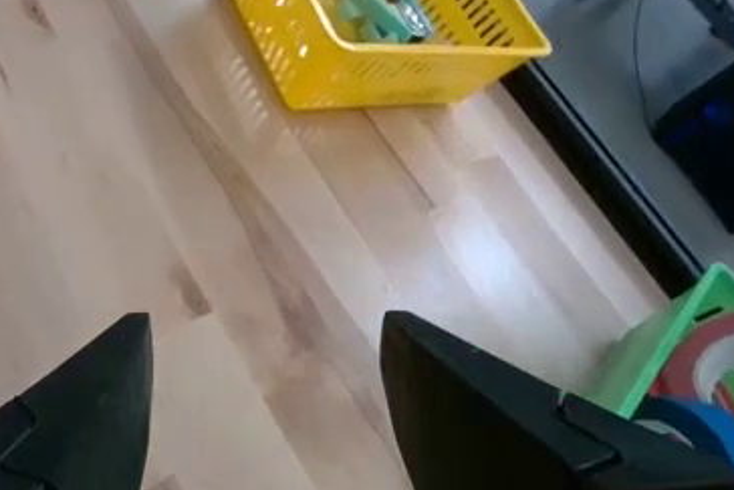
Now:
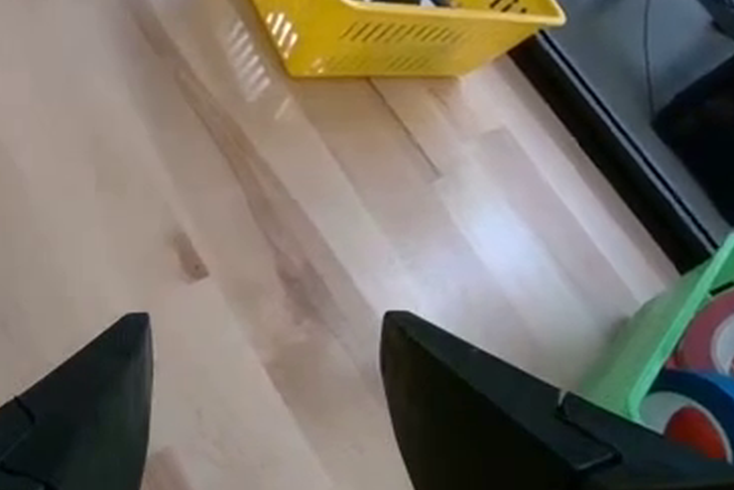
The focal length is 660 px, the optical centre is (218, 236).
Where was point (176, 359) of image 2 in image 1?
[180, 392]
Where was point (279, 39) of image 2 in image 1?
[277, 74]
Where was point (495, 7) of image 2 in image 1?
[485, 36]
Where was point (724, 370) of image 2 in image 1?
[706, 396]
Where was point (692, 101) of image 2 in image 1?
[692, 108]
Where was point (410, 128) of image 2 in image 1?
[402, 157]
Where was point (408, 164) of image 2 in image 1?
[402, 194]
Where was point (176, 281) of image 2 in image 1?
[180, 316]
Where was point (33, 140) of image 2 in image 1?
[43, 182]
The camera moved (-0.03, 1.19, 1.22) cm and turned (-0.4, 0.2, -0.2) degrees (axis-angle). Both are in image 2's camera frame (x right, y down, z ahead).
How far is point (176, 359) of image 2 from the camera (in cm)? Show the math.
Same point in image 1: (180, 392)
Lens distortion: small
With the camera's turn undone = (180, 392) rotated by (0.4, -0.2, 0.2) degrees = (177, 387)
Disparity in y = 387 - 359 = 28 px
Pixels from centre = 387 - 236 = 151 px
Depth = (focal length * move down - pixels from centre * move ahead) / disparity = (660 * 1.19 - 151 * 1.22) / 28 = (785.4 - 184.22) / 28 = 601.18 / 28 = 21.5 cm
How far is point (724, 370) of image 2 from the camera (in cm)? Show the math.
Same point in image 1: (706, 396)
Lens distortion: too large to triangulate
Depth ~ 27.1 cm
